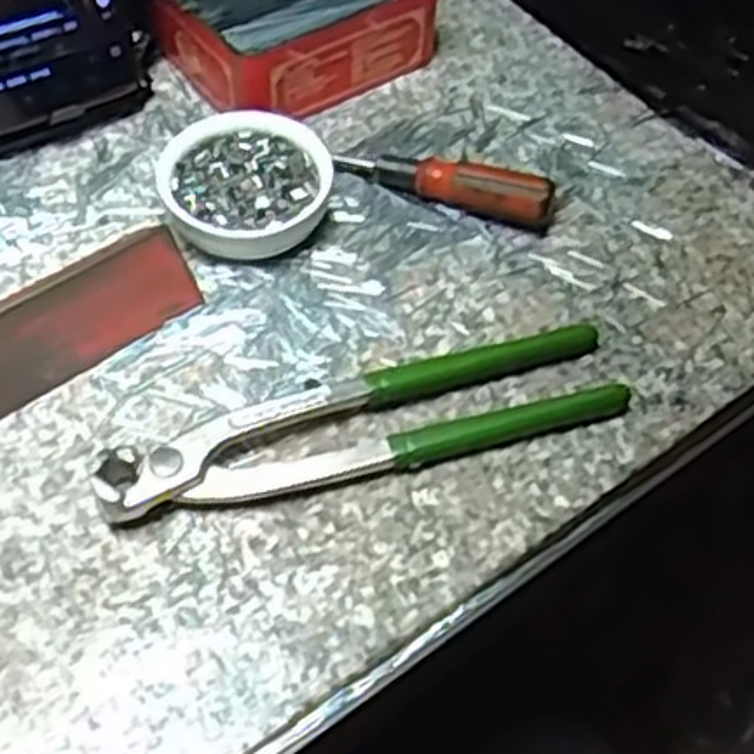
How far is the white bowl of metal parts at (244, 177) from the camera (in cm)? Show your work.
Endpoints: (153, 177), (335, 177)
Real span: about 7.8 cm
Span in the image = 335 - 153 = 182 px
Focal length: about 1110 px
Distance from the camera = focal length * real span / span in the image = 1110 * 7.8 / 182 = 47.6 cm
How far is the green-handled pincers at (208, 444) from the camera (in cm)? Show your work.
Endpoints: (92, 478), (597, 349)
Real span: about 19.5 cm
Span in the image = sqrt((597 - 92)^2 + (478 - 349)^2) = 521 px
Distance from the camera = focal length * real span / span in the image = 1110 * 19.5 / 521 = 41.5 cm
